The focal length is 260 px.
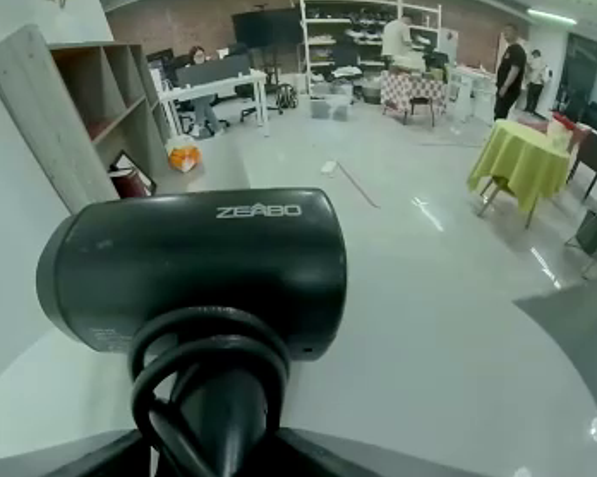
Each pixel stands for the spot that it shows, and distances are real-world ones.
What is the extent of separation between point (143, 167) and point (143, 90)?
12.65 inches

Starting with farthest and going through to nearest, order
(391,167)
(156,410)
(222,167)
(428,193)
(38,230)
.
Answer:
(391,167)
(428,193)
(222,167)
(38,230)
(156,410)

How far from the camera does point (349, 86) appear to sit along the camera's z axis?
190.77 inches

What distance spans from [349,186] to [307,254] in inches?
100.02

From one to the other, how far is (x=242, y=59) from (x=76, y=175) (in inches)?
131.37

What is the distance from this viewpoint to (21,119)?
0.324 m

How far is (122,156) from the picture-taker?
2.702ft

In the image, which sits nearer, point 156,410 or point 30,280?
point 156,410

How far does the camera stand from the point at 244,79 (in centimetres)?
307.8

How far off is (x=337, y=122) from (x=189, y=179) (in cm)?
355.4

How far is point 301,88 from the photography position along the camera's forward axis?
5.220 meters

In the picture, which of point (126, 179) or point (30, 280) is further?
point (126, 179)

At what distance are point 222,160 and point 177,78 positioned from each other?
102.22 inches

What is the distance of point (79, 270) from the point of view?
0.259ft

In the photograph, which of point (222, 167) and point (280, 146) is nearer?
point (222, 167)

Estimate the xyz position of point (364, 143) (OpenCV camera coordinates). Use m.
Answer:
(0.852, -1.197, 3.432)

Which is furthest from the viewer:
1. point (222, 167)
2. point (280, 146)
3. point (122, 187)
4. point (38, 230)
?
point (280, 146)

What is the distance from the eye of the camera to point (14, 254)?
0.916 ft

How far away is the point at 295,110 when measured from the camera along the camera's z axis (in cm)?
460.6

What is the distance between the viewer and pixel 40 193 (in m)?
0.379

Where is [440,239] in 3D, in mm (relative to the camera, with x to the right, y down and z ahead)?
(1072, -26, 2009)

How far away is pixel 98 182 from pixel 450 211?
254.5 cm

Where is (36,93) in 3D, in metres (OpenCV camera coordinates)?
(-0.452, -0.318, 0.319)
